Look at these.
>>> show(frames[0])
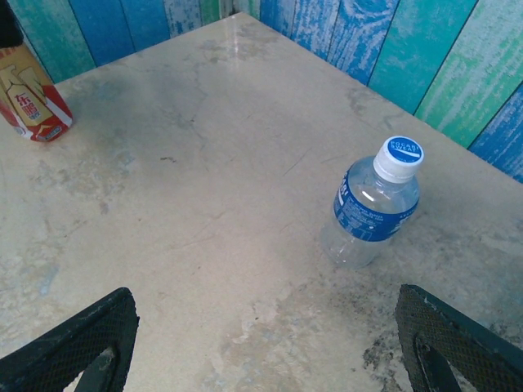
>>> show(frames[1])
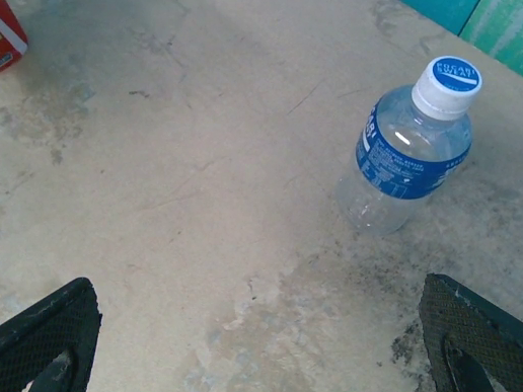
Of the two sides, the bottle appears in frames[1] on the right.
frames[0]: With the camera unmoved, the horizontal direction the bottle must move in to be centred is left.
